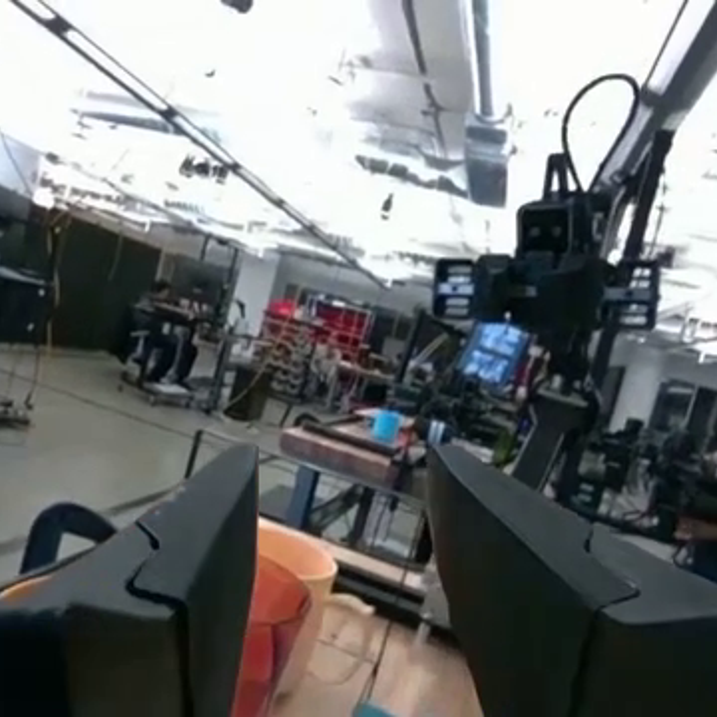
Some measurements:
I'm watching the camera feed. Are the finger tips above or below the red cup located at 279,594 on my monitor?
above
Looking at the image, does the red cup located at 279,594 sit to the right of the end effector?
no
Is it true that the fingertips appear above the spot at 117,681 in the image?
yes
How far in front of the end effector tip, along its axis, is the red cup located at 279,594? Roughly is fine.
0.19 metres
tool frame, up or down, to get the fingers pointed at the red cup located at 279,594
down
